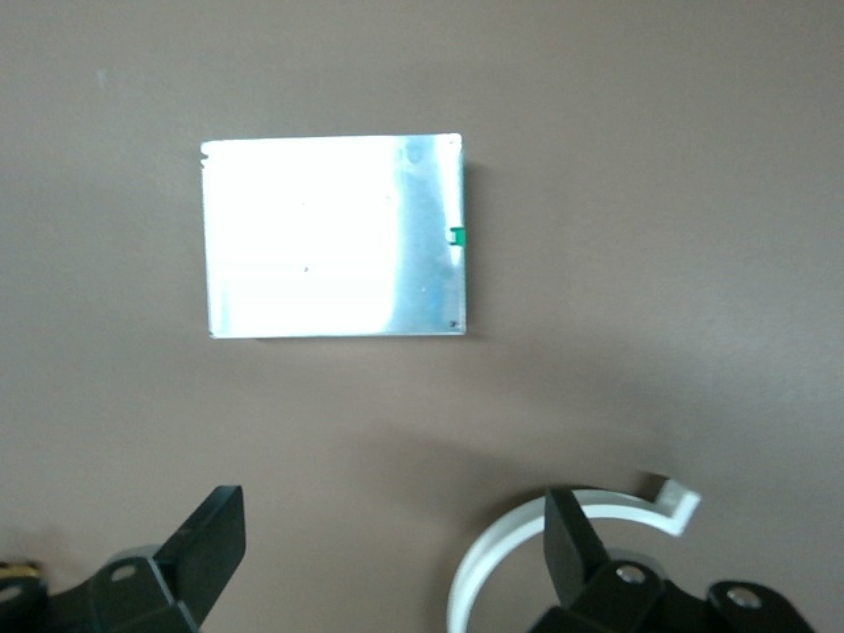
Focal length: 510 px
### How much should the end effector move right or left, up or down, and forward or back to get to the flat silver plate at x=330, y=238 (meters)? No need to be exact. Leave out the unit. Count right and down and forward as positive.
[-0.04, -0.10, +0.10]

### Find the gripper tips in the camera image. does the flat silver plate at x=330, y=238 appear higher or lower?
higher

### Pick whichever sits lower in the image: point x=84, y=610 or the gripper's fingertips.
point x=84, y=610

